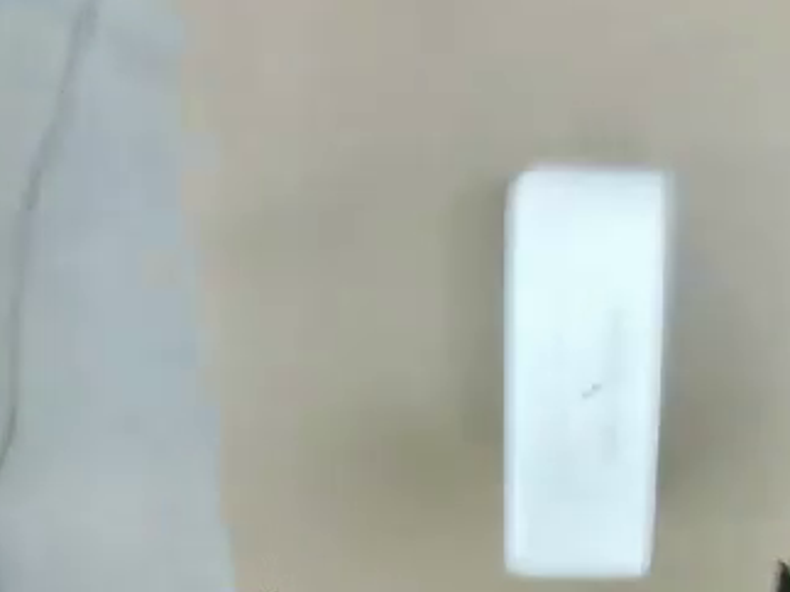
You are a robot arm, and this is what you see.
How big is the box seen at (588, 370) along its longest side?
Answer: It comes to about 13.4 centimetres.
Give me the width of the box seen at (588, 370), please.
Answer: About 5.0 centimetres.
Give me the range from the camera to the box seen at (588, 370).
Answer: Roughly 27.4 centimetres from the viewpoint.
